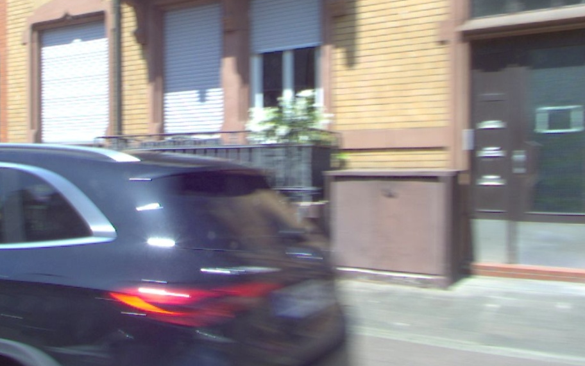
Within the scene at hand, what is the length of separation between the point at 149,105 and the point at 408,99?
405 centimetres

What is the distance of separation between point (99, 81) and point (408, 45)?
5.29m

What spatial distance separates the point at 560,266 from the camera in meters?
7.67

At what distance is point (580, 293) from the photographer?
712 cm

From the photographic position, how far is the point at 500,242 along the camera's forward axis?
7.91 m

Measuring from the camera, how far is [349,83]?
8.43 m

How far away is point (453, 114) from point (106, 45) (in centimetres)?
582

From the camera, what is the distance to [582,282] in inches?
289

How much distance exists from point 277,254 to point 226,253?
0.21 meters

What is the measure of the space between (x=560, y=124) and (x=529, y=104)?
0.38m

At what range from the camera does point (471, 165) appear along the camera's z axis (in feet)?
26.2

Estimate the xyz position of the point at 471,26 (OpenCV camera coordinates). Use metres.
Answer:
(2.05, -1.77, 7.83)

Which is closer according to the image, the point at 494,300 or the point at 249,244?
the point at 249,244

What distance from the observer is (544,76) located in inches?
303

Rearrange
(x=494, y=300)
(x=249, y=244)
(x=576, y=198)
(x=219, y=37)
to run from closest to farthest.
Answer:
(x=249, y=244) < (x=494, y=300) < (x=576, y=198) < (x=219, y=37)

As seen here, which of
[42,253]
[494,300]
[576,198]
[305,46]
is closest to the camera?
[42,253]

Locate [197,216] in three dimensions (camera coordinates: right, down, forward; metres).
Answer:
(-0.39, 0.13, 2.52)

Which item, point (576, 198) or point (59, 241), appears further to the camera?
point (576, 198)

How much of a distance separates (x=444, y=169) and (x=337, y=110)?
153 cm

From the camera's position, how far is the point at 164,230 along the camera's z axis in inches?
93.3

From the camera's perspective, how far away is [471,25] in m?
7.88

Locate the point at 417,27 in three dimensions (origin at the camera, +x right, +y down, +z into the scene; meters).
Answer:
(1.49, -1.83, 8.07)

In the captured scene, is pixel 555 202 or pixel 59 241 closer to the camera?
pixel 59 241
